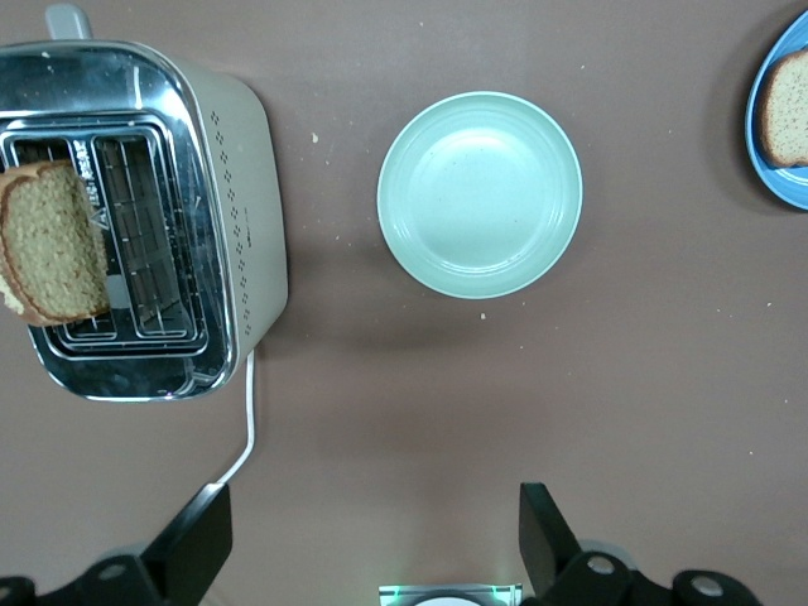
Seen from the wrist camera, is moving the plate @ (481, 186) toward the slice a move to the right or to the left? left
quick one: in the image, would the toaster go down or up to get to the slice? down
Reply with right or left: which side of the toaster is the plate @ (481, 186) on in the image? right
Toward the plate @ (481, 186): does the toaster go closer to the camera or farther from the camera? farther
